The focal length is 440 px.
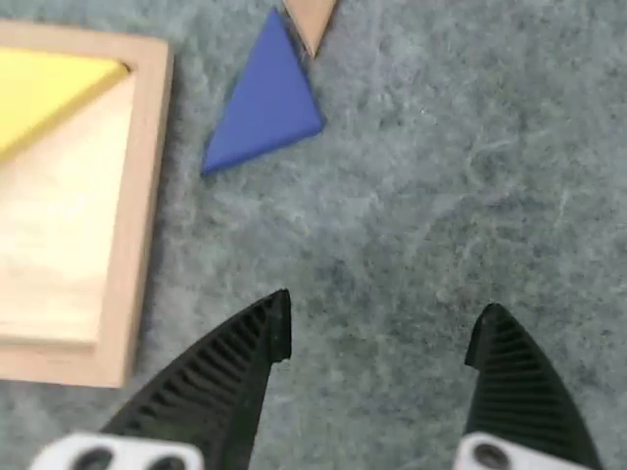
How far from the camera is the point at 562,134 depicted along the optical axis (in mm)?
174

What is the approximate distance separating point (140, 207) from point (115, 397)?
0.067m

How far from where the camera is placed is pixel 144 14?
166 millimetres

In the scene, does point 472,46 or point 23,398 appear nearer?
point 23,398

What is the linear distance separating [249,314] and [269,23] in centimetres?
10.9

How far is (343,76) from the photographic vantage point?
0.171 metres

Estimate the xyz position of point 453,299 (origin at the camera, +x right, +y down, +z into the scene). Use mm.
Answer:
(54, 26, 167)

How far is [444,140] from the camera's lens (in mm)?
171

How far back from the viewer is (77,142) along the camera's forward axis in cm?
15.8

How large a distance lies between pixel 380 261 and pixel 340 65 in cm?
7.7

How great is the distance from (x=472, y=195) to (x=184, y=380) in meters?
0.125

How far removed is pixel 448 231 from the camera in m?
0.168

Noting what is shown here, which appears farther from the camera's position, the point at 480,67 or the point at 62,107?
the point at 480,67

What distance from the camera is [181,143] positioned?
16.4 centimetres

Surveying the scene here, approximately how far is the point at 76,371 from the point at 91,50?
0.110 meters

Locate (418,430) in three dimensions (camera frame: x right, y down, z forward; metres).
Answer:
(0.040, 0.073, 0.162)

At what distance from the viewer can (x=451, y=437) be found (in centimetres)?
16.3

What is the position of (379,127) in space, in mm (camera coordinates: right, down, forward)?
(27, -39, 170)

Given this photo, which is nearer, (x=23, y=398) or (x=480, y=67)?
(x=23, y=398)

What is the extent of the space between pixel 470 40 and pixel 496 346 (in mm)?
125

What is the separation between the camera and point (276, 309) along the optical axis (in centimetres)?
11.8
